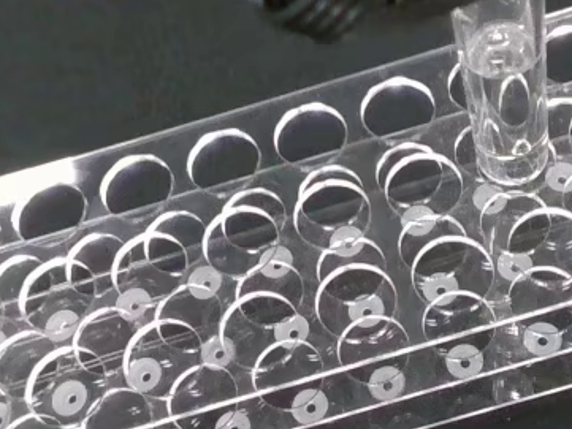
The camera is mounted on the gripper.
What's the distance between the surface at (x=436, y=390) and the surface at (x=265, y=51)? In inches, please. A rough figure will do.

approx 6 in

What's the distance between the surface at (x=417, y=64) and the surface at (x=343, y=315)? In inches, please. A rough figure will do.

approx 3 in

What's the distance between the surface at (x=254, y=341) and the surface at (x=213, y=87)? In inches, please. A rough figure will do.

approx 4 in

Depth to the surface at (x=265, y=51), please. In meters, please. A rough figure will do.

Maybe 0.36 m.

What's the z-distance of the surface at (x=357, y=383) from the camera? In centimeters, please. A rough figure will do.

Its depth is about 29 cm.

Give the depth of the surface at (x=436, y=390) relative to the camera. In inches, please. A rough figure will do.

Close to 11 in.

